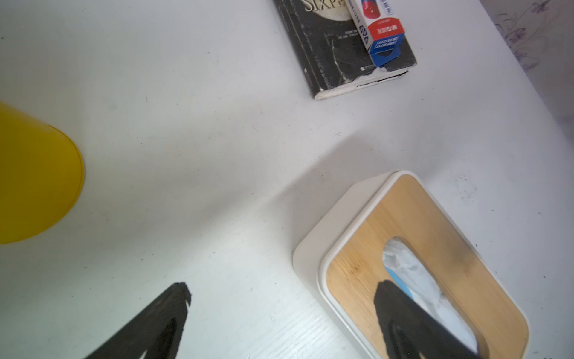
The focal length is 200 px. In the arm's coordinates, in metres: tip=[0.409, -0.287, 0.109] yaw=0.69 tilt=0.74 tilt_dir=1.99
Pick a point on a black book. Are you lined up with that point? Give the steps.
Black book: pixel (339, 70)
Spot straight below the gripper: (258, 260)
Gap right in the picture ≈ 0.085 m
Gap up in the picture ≈ 0.191 m
Picture right, in the arm's axes = (cos(yaw), sin(yaw)) = (cos(0.69), sin(0.69)) = (0.771, 0.637)
Picture up, in the arm's axes = (-sin(yaw), cos(yaw)) = (-0.637, 0.771)
Move = gap right × picture right + gap up × picture up = 0.085 × (0.771, 0.637) + 0.191 × (-0.637, 0.771) = (-0.056, 0.201) m
New position = tip + move = (0.409, -0.287) + (-0.056, 0.201) = (0.353, -0.086) m
Distance to move = √((-0.056)² + 0.201²) = 0.209 m
Lined up (within 0.02 m)? 0.209 ≥ 0.02, so no
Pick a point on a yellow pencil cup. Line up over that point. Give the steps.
Yellow pencil cup: pixel (50, 177)
Spot straight below the gripper: (258, 260)
Gap right in the picture ≈ -0.148 m
Gap up in the picture ≈ 0.060 m
Picture right, in the arm's axes = (cos(yaw), sin(yaw)) = (cos(0.69), sin(0.69)) = (0.771, 0.637)
Picture up, in the arm's axes = (-sin(yaw), cos(yaw)) = (-0.637, 0.771)
Move = gap right × picture right + gap up × picture up = -0.148 × (0.771, 0.637) + 0.060 × (-0.637, 0.771) = (-0.152, -0.048) m
New position = tip + move = (0.409, -0.287) + (-0.152, -0.048) = (0.257, -0.335) m
Distance to move = √((-0.152)² + (-0.048)²) = 0.159 m
Lined up before moving (within 0.02 m)? 0.159 ≥ 0.02, so no
